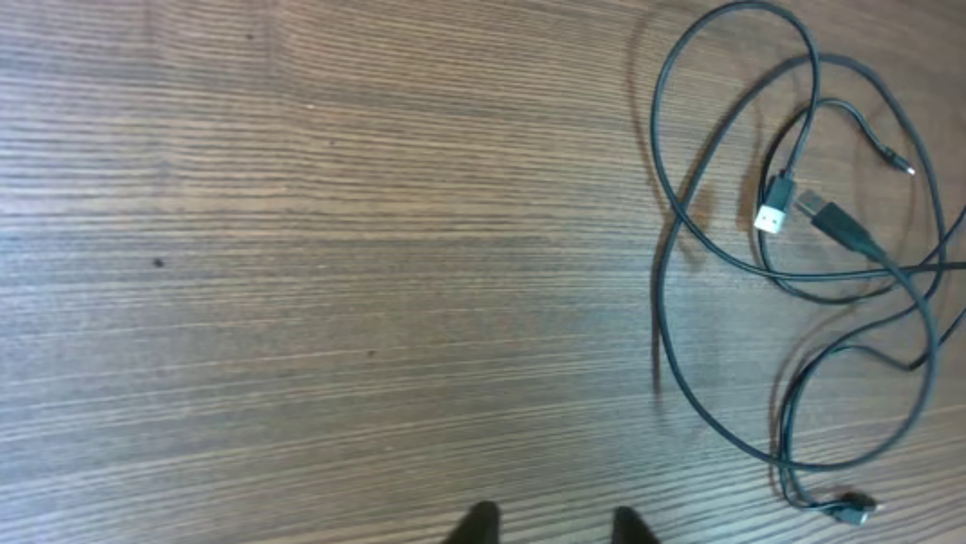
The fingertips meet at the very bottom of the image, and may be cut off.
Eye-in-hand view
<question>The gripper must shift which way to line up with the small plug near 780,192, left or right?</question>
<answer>right</answer>
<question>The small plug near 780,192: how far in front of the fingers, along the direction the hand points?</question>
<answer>10.3 in</answer>
